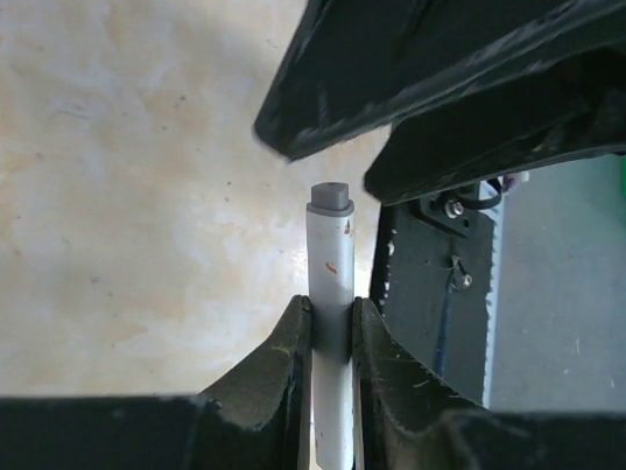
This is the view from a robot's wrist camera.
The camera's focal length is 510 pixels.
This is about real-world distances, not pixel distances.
Point (246, 251) and point (428, 219) sit about 14.3 cm from each other.
A straight line from point (126, 393) to point (388, 148) would be 14.2 cm long.
Depth comparison of point (575, 469) and point (246, 251): the farther is point (246, 251).
Point (326, 195) and point (388, 148) differ in depth, and the closer of them is point (326, 195).
